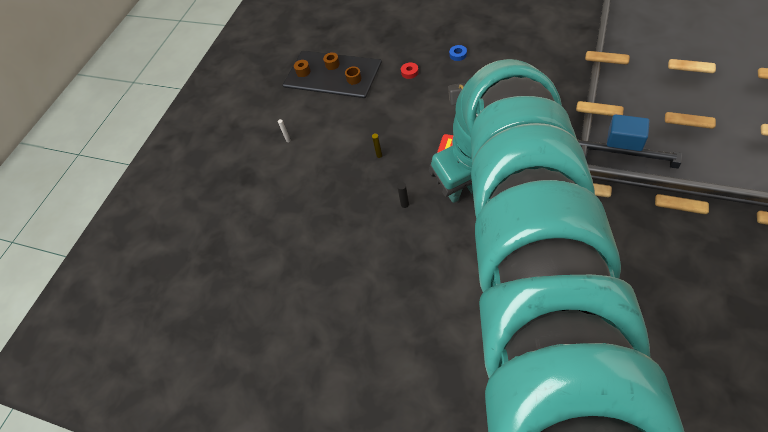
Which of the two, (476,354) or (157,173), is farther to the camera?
(157,173)

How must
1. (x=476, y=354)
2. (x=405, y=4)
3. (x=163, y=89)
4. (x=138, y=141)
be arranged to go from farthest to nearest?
1. (x=163, y=89)
2. (x=138, y=141)
3. (x=405, y=4)
4. (x=476, y=354)

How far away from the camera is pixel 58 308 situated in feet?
2.673

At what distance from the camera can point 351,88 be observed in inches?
38.47

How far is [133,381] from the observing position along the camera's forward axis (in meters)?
0.734

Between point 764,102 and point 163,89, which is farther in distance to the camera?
point 163,89

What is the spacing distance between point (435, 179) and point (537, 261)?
0.520 meters

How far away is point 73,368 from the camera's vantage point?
0.757 metres

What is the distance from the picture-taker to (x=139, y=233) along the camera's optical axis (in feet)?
2.861

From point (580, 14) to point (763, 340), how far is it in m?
0.652

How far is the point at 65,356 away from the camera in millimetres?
769

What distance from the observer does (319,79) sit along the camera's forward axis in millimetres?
1002

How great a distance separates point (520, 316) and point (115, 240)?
0.759 meters

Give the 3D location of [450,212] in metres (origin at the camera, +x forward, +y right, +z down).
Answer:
(0.813, 0.101, -0.005)

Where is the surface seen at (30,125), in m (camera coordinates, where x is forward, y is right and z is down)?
(2.171, -1.439, -0.368)

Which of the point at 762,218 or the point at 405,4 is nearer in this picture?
the point at 762,218

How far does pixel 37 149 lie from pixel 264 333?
1.865 m

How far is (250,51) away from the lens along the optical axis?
1.087 metres

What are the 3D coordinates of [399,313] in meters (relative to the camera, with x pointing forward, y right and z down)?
(0.735, 0.021, 0.134)

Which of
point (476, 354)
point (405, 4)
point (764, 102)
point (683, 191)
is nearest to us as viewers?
point (476, 354)

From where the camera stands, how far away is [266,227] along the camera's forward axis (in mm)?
844

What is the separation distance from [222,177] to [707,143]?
77.5 centimetres

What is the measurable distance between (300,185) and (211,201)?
0.498 feet
